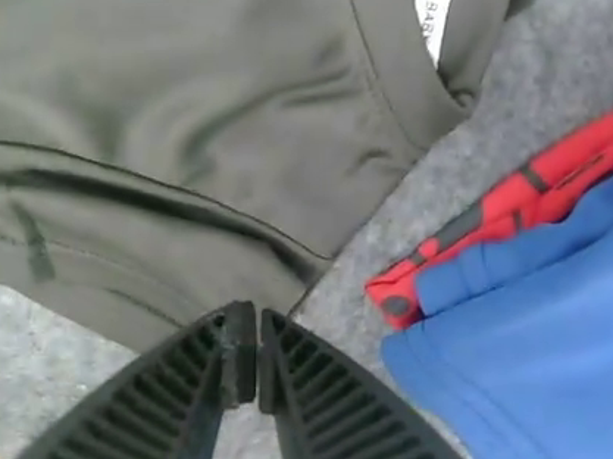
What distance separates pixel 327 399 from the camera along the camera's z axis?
0.105 m

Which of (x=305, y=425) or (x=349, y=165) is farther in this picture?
(x=349, y=165)

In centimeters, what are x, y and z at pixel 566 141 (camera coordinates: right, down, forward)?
(8.8, -3.0, 22.4)

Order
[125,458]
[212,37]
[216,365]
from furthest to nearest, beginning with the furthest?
[212,37]
[216,365]
[125,458]

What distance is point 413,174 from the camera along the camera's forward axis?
231 millimetres

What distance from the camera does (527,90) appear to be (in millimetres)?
223

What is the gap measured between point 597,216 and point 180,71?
13.6 centimetres

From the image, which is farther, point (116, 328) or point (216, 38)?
point (116, 328)

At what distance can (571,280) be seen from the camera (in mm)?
198

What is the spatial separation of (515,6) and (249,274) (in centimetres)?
12.7

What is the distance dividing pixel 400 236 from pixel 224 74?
3.30 inches

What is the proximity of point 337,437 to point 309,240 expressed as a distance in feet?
0.467

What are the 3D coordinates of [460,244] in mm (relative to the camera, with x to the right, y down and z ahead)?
(53, 5, 229)

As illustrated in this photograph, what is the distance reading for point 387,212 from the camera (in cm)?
23.5

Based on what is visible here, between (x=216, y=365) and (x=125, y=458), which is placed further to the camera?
(x=216, y=365)

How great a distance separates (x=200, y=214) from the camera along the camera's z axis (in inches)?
9.05

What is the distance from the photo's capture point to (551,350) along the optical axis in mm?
212

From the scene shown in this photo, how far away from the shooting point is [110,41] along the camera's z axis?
209 mm

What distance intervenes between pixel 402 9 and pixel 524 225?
0.271ft

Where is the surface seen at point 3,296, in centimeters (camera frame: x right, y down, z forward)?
(-10.7, 2.4, 23.4)

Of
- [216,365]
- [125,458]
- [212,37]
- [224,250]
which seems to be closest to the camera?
[125,458]

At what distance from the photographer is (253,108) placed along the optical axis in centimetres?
21.9
